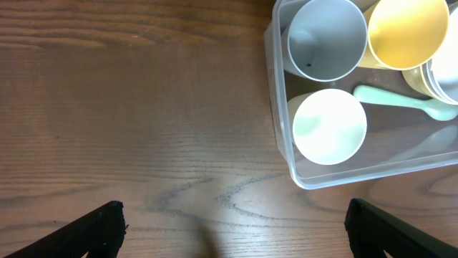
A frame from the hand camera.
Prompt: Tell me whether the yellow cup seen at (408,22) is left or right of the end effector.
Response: The answer is right.

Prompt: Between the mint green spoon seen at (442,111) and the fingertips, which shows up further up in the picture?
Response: The mint green spoon seen at (442,111) is further up in the picture.

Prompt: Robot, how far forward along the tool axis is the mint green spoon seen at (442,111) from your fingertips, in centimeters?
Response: It's 22.0 centimeters.

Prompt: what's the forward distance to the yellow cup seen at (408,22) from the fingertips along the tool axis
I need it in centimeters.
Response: 18.8 centimeters from the fingertips.

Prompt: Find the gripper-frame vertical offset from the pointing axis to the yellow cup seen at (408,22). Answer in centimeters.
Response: The gripper's vertical error to the yellow cup seen at (408,22), expressed in its own frame, is 6.7 centimeters up.

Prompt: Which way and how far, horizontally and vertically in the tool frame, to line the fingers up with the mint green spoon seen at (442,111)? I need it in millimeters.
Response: The gripper should go 286 millimeters right and 43 millimeters down.

